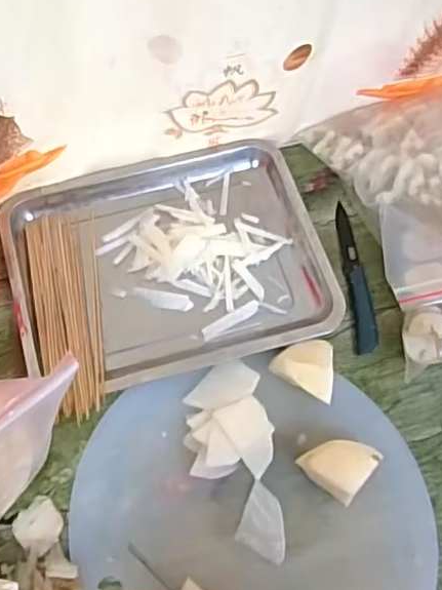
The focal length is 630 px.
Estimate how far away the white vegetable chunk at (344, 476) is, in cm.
61.8
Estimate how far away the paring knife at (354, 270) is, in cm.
72.4
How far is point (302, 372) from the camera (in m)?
0.64
